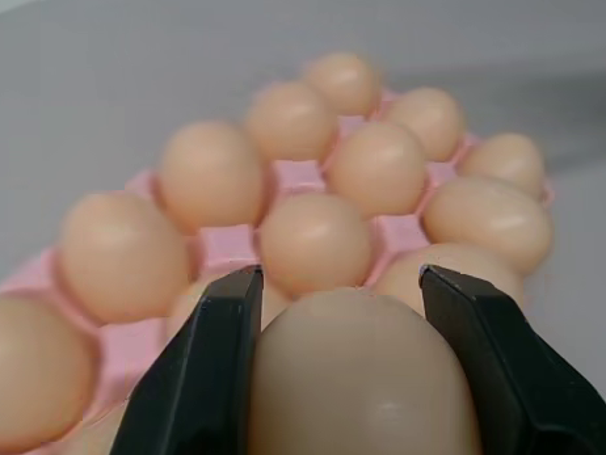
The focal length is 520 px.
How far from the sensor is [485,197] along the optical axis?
0.645 feet

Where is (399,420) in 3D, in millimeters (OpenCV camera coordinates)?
(13, 26, 68)

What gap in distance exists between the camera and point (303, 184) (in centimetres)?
20.1

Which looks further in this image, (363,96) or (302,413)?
(363,96)

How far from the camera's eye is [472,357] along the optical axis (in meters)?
0.076

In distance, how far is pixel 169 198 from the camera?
0.179 meters

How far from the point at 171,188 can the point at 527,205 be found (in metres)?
0.130

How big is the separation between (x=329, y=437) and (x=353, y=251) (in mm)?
108

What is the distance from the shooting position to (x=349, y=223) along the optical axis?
178mm

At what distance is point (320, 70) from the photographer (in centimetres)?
24.7

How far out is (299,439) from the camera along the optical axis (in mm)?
68

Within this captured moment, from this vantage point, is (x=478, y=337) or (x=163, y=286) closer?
(x=478, y=337)

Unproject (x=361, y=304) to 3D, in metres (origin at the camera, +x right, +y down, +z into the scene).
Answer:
(0.009, 0.013, 0.084)

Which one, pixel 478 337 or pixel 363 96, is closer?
pixel 478 337

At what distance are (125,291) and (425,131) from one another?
0.149 m

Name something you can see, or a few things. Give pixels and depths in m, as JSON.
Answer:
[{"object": "pale orange egg", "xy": [365, 435], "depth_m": 0.067}]

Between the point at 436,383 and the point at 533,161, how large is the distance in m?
0.186

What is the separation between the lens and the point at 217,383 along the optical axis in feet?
0.209
